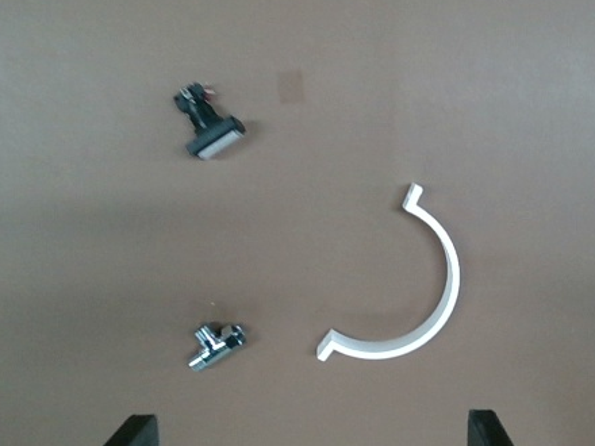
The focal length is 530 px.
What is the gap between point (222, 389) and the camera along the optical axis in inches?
21.25

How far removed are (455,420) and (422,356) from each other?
0.081 m

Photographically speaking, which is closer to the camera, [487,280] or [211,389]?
[487,280]

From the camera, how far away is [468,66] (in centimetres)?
47.5

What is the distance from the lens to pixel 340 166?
0.497 metres

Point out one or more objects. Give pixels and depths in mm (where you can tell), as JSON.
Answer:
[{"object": "white C-shaped ring", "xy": [455, 277]}, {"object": "small metal fitting", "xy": [217, 345], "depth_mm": 517}]

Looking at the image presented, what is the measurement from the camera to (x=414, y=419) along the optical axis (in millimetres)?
534

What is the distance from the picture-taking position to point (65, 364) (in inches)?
21.44

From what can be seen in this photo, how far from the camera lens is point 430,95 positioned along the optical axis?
0.481 metres

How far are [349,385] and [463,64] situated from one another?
335mm

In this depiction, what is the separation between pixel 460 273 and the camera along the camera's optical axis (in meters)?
0.506

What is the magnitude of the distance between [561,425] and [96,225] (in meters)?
0.515

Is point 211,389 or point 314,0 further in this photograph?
point 211,389

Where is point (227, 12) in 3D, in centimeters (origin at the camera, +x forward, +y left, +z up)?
(48.1, 6.2, 19.0)

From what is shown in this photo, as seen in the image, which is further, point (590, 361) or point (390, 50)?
point (590, 361)

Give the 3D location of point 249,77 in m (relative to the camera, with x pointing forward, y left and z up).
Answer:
(0.489, 0.043, 0.134)

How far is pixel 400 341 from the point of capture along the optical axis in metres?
0.513

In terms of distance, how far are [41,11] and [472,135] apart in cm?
40.9
